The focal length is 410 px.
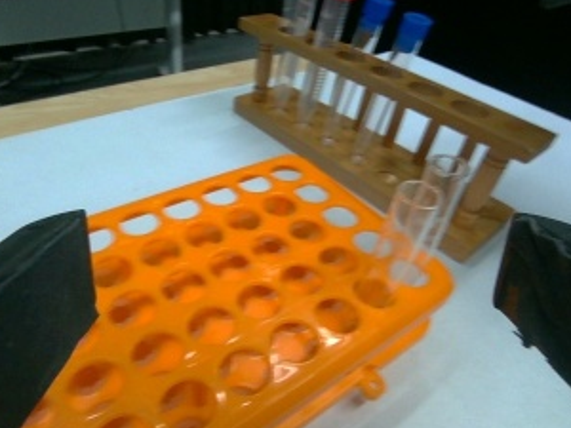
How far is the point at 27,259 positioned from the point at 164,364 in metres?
0.090

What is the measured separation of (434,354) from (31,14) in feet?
5.422

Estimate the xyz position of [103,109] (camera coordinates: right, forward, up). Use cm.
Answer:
(-18.3, 40.0, 10.5)

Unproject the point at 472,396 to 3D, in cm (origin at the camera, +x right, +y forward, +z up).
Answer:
(8.8, 20.2, -8.7)

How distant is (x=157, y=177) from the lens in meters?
0.295

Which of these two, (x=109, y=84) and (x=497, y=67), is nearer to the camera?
(x=497, y=67)

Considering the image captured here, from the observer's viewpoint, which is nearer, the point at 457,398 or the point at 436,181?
the point at 436,181

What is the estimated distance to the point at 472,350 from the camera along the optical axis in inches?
8.75

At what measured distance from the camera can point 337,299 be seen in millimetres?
173

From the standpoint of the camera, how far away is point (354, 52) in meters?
0.297

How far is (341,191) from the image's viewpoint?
23.1 centimetres

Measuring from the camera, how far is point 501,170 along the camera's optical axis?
0.798 ft

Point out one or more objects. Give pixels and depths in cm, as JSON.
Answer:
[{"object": "wooden rack", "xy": [394, 141], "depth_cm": 35.2}]

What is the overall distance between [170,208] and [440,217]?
0.140 meters

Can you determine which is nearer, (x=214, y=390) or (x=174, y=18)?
(x=214, y=390)

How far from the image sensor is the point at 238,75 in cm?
50.2

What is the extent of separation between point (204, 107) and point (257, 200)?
0.676ft

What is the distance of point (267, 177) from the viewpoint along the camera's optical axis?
232 millimetres
